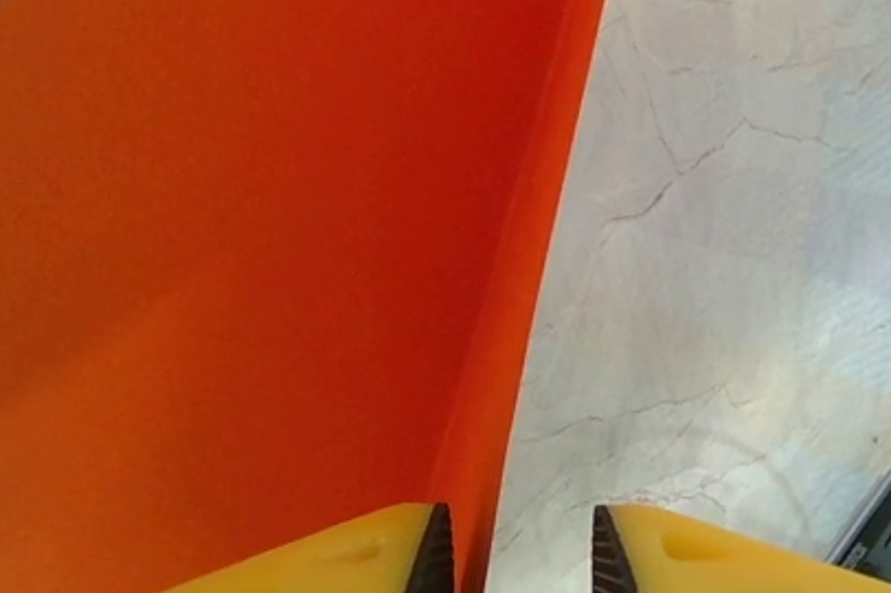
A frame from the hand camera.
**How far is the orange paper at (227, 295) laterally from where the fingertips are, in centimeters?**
Left 4.2 centimeters

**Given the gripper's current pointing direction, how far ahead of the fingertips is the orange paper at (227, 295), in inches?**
1.5 inches

